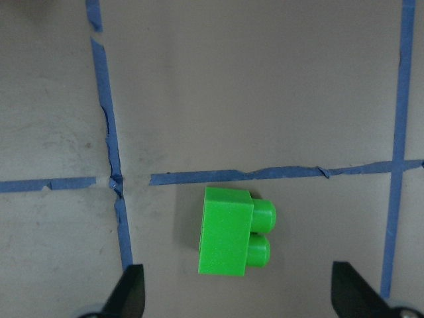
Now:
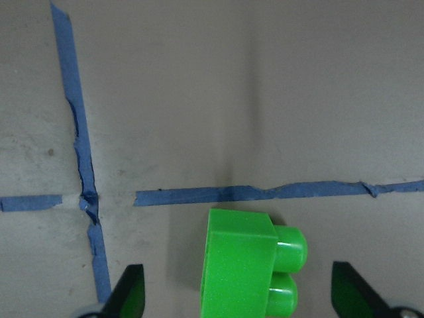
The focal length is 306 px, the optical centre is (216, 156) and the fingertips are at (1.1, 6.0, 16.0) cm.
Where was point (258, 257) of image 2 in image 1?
[239, 220]
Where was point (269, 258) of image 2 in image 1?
[247, 221]
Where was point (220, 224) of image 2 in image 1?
[212, 196]
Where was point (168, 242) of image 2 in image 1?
[174, 213]
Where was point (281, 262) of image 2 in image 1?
[256, 224]
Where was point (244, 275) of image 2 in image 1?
[230, 233]
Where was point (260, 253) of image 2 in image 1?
[241, 217]
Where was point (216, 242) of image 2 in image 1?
[210, 209]
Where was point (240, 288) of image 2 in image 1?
[227, 243]
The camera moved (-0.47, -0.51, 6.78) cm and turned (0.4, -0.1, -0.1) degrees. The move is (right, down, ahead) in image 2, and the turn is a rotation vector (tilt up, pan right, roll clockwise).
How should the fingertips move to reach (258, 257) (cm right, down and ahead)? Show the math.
In image 1: (239, 220)
Lens distortion: small
Corrected for the turn = (239, 220) rotated by (-0.4, 0.1, 0.1) degrees = (239, 222)
Shift in y = 222 - 257 = -35 px
Pixels from centre = 222 - 156 = 66 px
Depth = (focal length · move down - pixels from centre · move ahead) / shift = (306 · (-0.51) - 66 · 6.78) / (-35) = (-156.06 - 447.48) / (-35) = -603.54 / (-35) = 17.2 cm
Right of the camera = (x - centre x) · depth / focal length = (258 - 216) · 17.2 / 306 = 2.4 cm
Down from the camera = (y - centre y) · depth / focal length = (257 - 156) · 17.2 / 306 = 5.7 cm
From the fingertips = (right, down, depth) - fingertips = (2.4, 5.7, 17.2) - (1.1, 6.0, 16.0) = (1.3, -0.3, 1.2) cm
Would closing now pinch that exact spot? maybe
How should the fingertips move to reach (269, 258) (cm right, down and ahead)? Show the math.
In image 1: (247, 221)
Lens distortion: small
Corrected for the turn = (247, 221) rotated by (-0.4, 0.1, 0.1) degrees = (247, 223)
Shift in y = 223 - 258 = -35 px
Pixels from centre = 223 - 156 = 67 px
Depth = (focal length · move down - pixels from centre · move ahead) / shift = (306 · (-0.51) - 67 · 6.78) / (-35) = (-156.06 - 454.26) / (-35) = -610.32 / (-35) = 17.4 cm
Right of the camera = (x - centre x) · depth / focal length = (269 - 216) · 17.4 / 306 = 3.0 cm
Down from the camera = (y - centre y) · depth / focal length = (258 - 156) · 17.4 / 306 = 5.8 cm
From the fingertips = (right, down, depth) - fingertips = (3.0, 5.8, 17.4) - (1.1, 6.0, 16.0) = (1.9, -0.2, 1.4) cm
Would closing now pinch that exact spot? maybe
